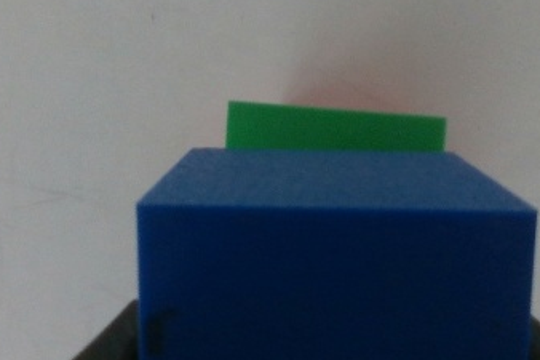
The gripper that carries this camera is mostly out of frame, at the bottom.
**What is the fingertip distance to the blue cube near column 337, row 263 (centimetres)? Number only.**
3

